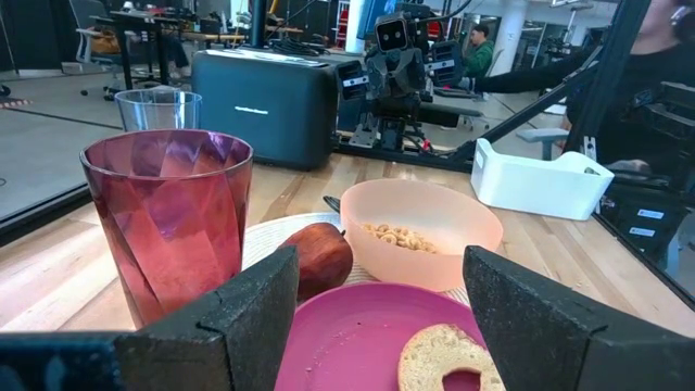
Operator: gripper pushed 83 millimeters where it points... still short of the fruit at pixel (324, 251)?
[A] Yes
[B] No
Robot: [A]
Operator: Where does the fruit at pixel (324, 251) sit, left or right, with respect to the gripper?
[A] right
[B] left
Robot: [B]
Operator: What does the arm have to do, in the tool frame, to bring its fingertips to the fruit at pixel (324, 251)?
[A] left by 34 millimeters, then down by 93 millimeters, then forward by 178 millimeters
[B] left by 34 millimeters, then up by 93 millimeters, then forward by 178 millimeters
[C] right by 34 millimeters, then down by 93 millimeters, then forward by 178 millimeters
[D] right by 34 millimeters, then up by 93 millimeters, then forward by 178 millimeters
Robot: [A]
